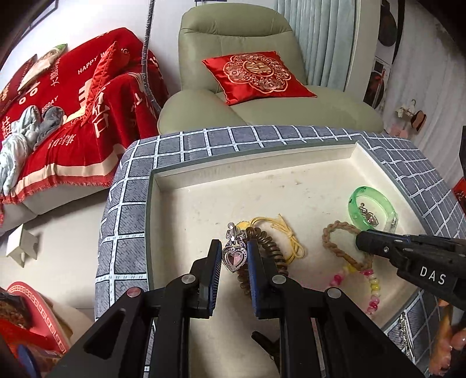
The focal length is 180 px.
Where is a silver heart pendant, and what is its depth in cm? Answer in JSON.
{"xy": [233, 256], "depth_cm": 12.9}
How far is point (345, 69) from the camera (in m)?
0.745
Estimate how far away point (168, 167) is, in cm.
17.7
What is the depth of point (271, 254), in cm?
14.0
